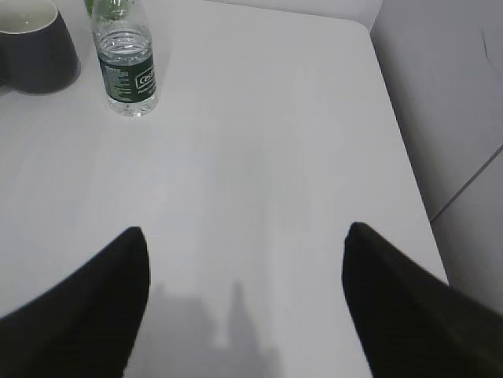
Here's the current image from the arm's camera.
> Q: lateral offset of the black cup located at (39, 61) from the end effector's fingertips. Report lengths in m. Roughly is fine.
Left 0.23 meters
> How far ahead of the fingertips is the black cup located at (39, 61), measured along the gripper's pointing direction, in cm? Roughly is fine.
36 centimeters
